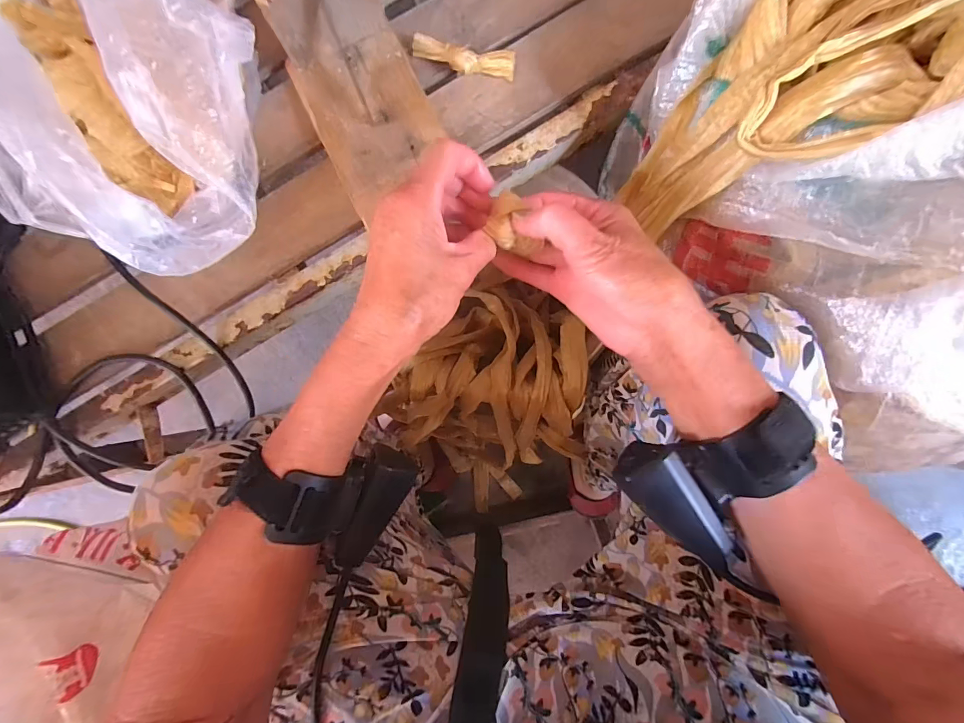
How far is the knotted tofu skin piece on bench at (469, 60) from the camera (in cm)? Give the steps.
Endpoints: (410, 47), (515, 68)
True size ≈ 8.1 cm
Size in the image = √((515 − 410)² + (68 − 47)²) = 107 px
Focal length ≈ 410 px
Distance from the camera = focal length × true size / size in the image = 410 × 8.1 / 107 = 31.0 cm
